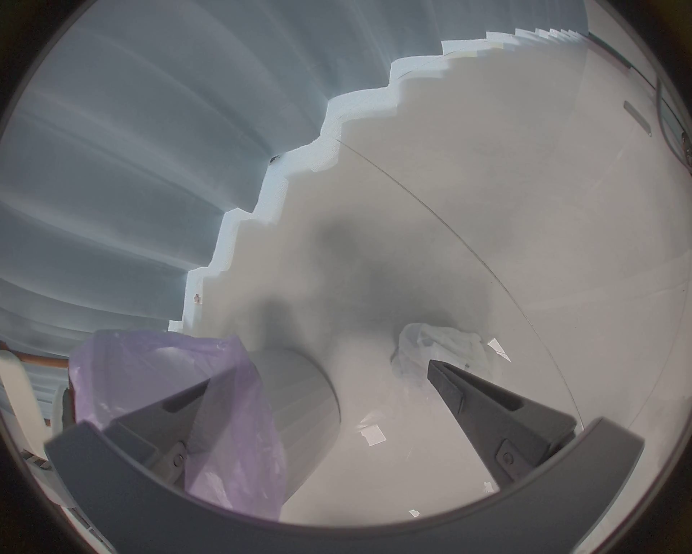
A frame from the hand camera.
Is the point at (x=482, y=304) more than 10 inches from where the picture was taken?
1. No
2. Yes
1

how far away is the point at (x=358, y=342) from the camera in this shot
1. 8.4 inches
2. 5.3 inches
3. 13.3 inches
1

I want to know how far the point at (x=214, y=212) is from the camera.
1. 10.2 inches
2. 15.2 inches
2

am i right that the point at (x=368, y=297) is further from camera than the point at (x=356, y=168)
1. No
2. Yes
1

